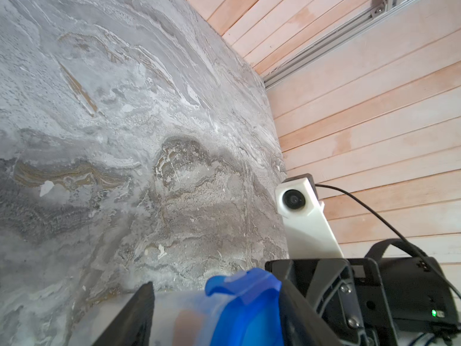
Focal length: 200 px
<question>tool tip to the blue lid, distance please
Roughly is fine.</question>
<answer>0.02 m.</answer>
